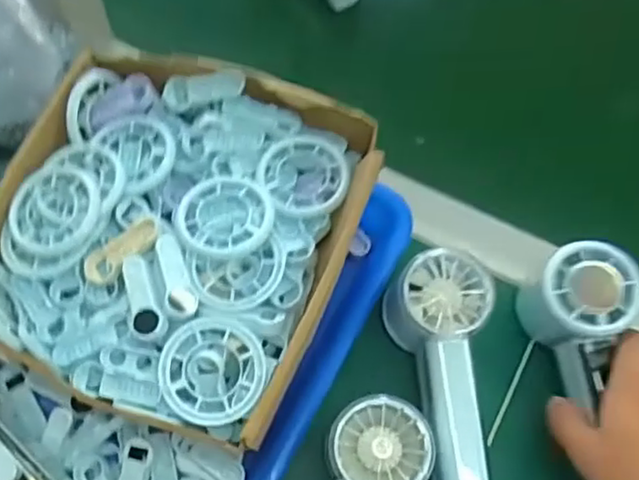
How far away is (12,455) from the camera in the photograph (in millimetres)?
342

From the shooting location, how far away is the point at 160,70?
418 mm

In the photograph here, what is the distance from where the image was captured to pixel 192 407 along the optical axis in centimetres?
34.6

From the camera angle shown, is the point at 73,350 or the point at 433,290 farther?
the point at 433,290

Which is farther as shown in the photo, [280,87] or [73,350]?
[280,87]

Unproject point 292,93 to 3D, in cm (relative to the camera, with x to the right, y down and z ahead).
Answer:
(-1.8, -8.9, 40.7)

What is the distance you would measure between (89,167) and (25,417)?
0.16 meters

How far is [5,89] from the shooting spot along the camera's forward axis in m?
0.44

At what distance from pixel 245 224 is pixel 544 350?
0.22 metres

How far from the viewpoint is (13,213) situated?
1.229ft

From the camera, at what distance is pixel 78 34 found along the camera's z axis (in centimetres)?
46.7

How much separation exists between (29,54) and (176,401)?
25.9 cm

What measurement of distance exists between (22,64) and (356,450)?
33.3 centimetres

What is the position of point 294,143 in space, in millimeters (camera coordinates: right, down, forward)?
(-17, -59, 412)

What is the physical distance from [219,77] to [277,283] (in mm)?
137

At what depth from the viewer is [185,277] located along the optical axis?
369 millimetres

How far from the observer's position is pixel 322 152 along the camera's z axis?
41.3 cm

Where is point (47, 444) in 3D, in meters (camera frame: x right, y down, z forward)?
(-0.168, 0.125, 0.382)

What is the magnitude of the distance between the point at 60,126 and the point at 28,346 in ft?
0.44

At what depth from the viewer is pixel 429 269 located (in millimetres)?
402
